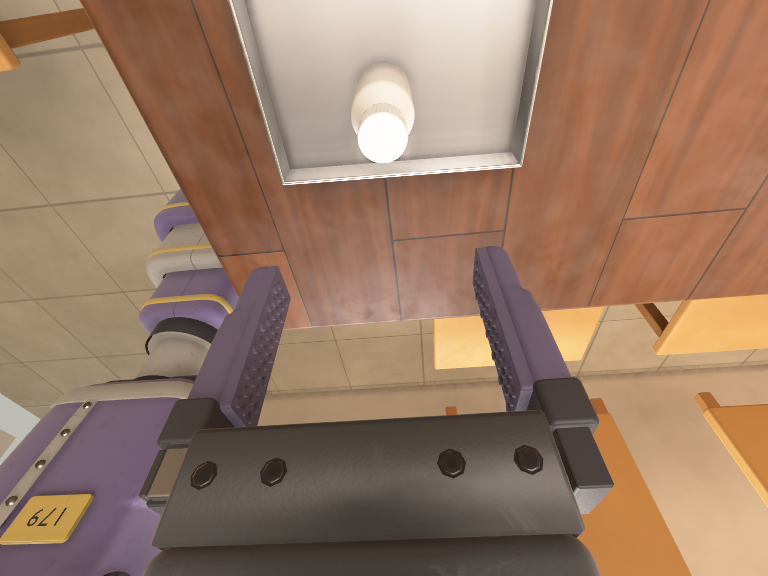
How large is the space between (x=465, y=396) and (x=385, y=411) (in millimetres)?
444

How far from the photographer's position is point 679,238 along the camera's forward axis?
0.418 m

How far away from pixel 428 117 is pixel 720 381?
7.810ft

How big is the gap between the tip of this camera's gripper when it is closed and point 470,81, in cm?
25.1

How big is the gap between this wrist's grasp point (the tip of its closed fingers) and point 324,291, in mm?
353

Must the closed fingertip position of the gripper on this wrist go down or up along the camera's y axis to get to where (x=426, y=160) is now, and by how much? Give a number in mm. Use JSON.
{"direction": "up", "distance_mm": 117}

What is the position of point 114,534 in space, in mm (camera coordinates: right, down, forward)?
(-248, 227, 329)

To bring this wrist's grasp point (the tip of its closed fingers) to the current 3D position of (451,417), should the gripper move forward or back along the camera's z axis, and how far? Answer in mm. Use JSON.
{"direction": "back", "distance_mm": 63}

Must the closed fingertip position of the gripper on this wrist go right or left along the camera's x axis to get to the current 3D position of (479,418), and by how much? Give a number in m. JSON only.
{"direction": "right", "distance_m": 0.020}

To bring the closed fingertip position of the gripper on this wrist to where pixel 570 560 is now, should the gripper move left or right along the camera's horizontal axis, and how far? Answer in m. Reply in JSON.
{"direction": "right", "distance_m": 0.028}

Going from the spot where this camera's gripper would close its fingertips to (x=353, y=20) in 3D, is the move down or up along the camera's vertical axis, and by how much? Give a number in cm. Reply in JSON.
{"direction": "up", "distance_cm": 19.9}

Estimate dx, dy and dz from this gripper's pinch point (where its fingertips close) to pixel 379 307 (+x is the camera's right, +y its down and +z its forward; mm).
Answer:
(-4, 32, 365)

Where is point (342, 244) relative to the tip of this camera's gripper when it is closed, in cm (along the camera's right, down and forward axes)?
(-4.7, -4.6, 29.3)

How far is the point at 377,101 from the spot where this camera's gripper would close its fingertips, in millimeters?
156

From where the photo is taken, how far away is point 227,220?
40.1 cm

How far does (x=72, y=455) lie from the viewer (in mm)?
385

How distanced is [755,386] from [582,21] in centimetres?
241.9

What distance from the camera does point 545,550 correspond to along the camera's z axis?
5.1cm

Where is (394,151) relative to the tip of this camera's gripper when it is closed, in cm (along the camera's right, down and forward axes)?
(0.9, -8.3, 9.9)

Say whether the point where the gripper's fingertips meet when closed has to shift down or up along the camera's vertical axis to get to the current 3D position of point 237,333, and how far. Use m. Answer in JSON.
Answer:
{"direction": "down", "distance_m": 0.018}
